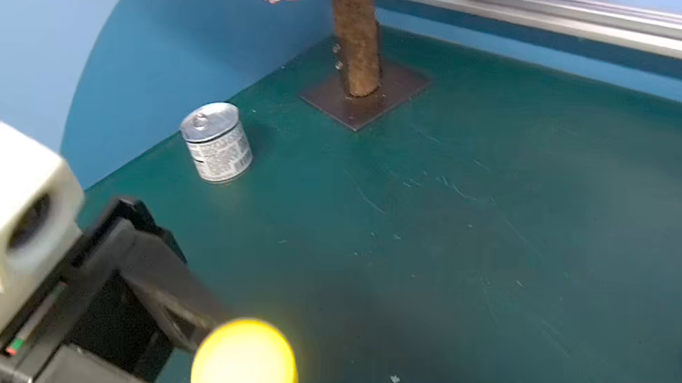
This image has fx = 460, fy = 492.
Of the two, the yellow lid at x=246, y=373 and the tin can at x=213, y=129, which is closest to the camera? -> The yellow lid, by the look of it.
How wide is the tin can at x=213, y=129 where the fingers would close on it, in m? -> Just about 0.070 meters.
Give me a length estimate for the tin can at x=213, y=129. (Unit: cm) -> Looks like 9.8 centimeters.
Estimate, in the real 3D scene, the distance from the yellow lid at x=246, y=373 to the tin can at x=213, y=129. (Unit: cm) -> 47.1 centimeters or so.
